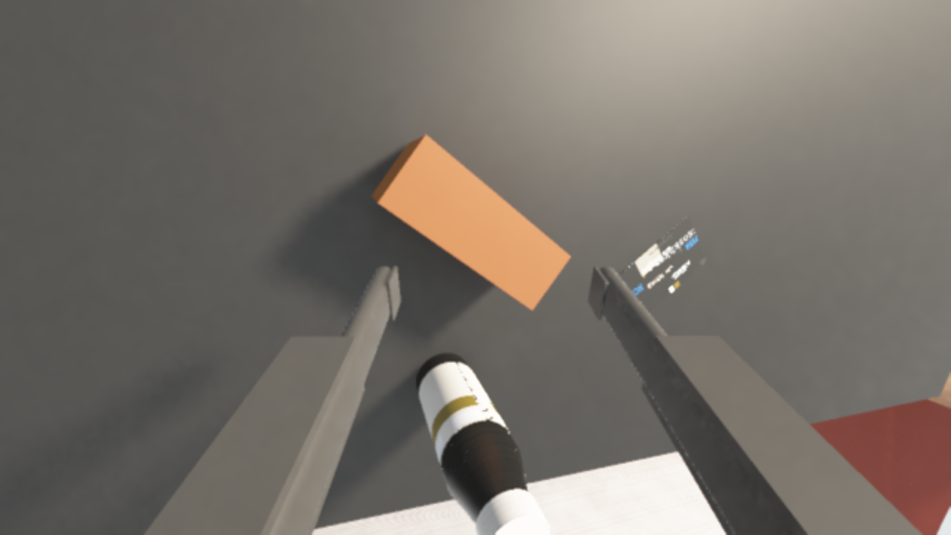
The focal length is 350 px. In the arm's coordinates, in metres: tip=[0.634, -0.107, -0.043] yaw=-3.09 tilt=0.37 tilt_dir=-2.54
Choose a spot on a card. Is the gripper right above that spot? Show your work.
Card: pixel (664, 265)
Where the gripper would land: (462, 258)
Error right in the picture ≈ 0.206 m
Error up in the picture ≈ -0.034 m
Picture right, in the arm's axes = (cos(yaw), sin(yaw)) = (cos(-3.09), sin(-3.09)) = (-0.999, -0.052)
Picture up, in the arm's axes = (-sin(yaw), cos(yaw)) = (0.052, -0.999)
Move = error right · picture right + error up · picture up = 0.206 · (-0.999, -0.052) + (-0.034) · (0.052, -0.999) = (-0.208, 0.023) m
New position = tip + move = (0.634, -0.107) + (-0.208, 0.023) = (0.426, -0.084) m
Distance to move = √((-0.208)² + 0.023²) = 0.209 m
Lined up (within 0.02 m)? 0.209 ≥ 0.02, so no
